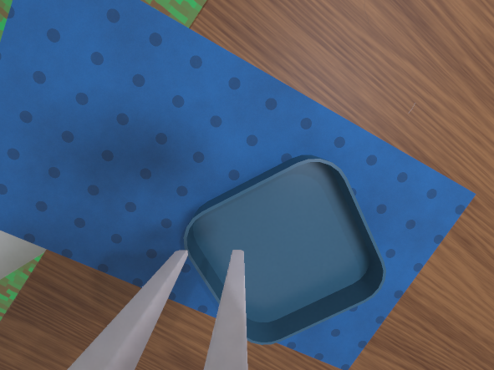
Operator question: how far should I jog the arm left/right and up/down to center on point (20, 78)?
Left: 15.7 cm, up: 10.4 cm

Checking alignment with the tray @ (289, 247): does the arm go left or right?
Right

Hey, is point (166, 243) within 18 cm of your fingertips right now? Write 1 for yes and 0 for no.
1

